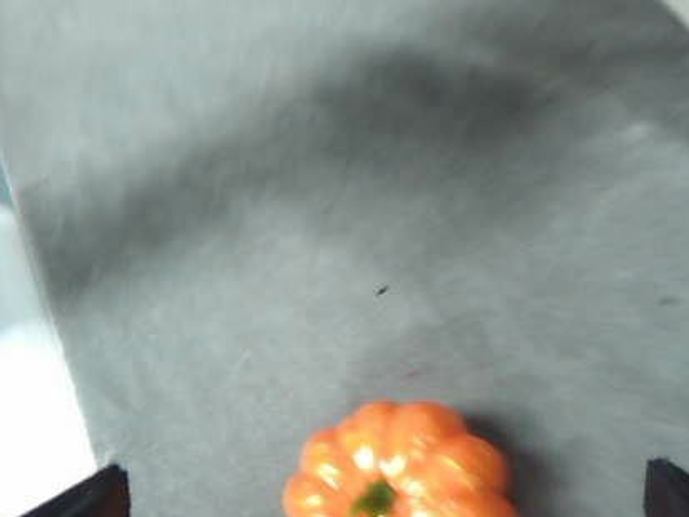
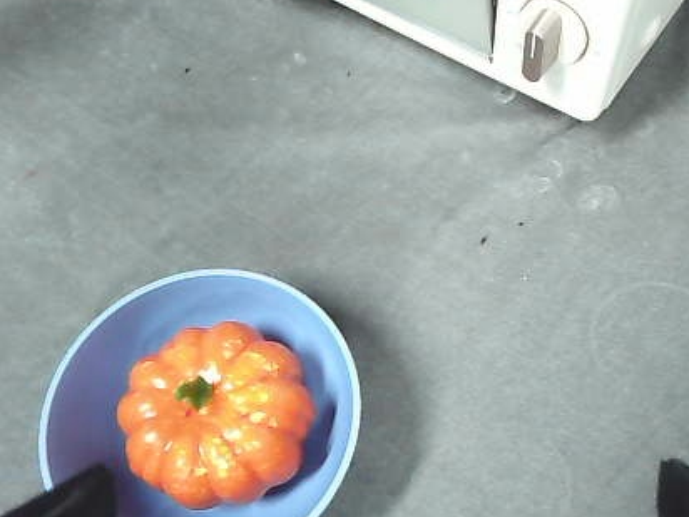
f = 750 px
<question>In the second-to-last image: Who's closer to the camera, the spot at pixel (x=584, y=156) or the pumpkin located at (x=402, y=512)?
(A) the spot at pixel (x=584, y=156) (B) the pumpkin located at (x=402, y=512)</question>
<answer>B</answer>
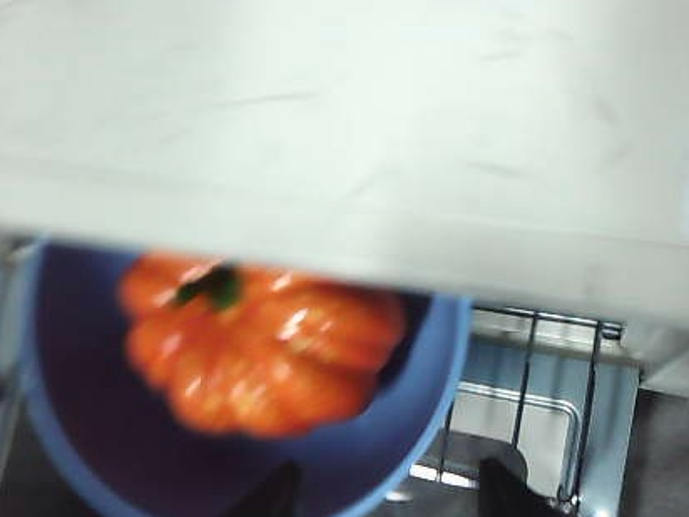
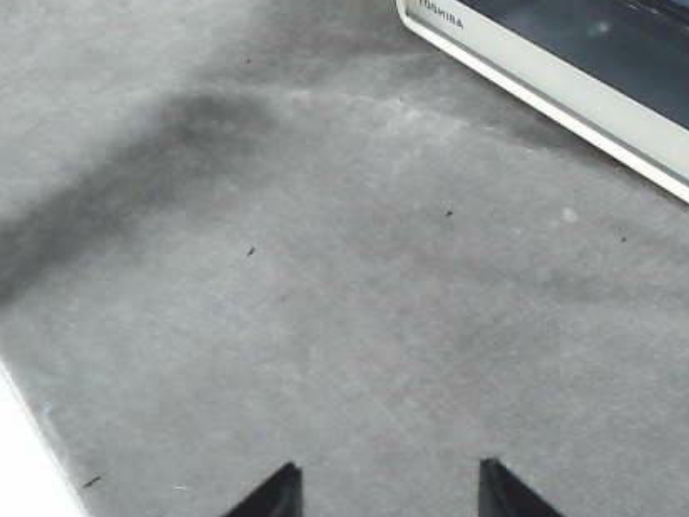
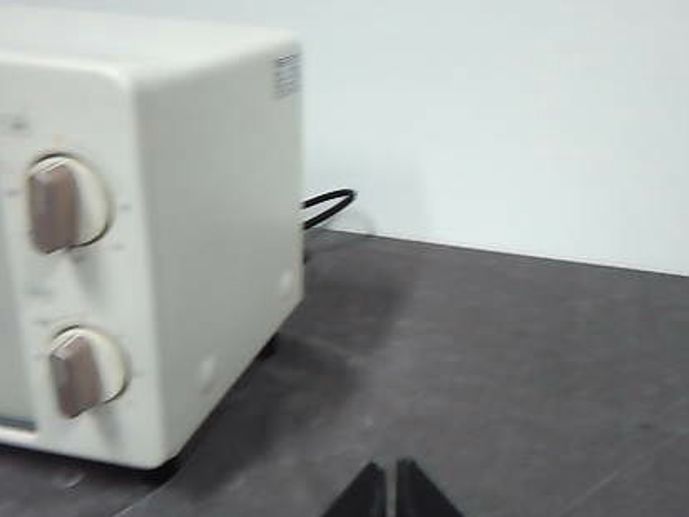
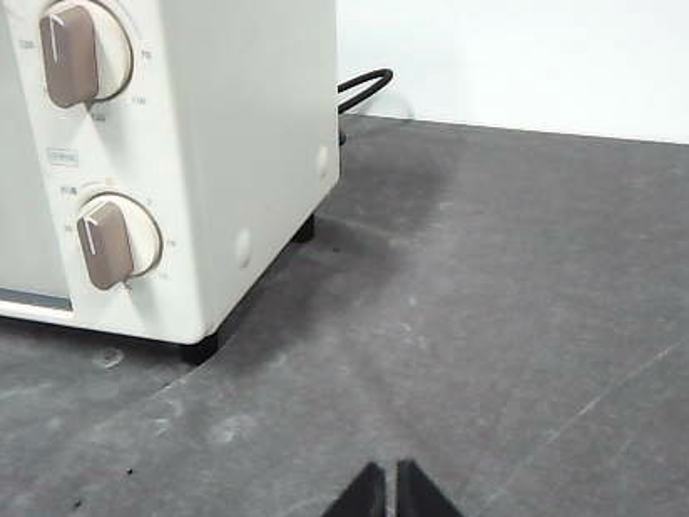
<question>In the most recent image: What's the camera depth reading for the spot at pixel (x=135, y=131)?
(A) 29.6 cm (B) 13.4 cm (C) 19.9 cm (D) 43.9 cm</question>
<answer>A</answer>
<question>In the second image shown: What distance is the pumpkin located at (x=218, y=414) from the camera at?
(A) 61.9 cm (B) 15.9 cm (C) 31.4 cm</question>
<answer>C</answer>
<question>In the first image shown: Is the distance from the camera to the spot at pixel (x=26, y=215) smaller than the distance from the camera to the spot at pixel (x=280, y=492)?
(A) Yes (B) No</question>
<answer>B</answer>
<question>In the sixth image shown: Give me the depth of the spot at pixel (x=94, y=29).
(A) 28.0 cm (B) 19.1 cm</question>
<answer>A</answer>
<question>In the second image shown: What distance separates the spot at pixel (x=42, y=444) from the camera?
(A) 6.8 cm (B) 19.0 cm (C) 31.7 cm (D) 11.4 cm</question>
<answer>C</answer>
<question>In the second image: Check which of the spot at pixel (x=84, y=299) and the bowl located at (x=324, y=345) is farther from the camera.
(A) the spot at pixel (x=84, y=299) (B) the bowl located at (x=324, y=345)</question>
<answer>A</answer>
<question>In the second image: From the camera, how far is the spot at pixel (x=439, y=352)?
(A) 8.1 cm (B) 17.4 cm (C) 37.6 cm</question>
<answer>C</answer>
